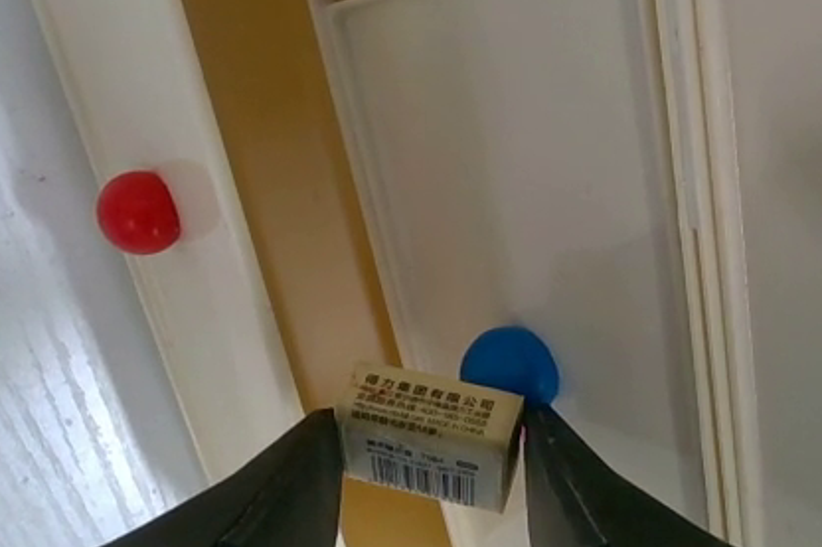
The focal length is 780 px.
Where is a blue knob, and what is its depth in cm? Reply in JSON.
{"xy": [510, 360], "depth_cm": 14.7}
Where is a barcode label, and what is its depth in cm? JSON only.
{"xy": [445, 484], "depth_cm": 14.0}
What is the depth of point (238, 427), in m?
0.196
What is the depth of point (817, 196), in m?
0.096
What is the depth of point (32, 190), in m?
0.196
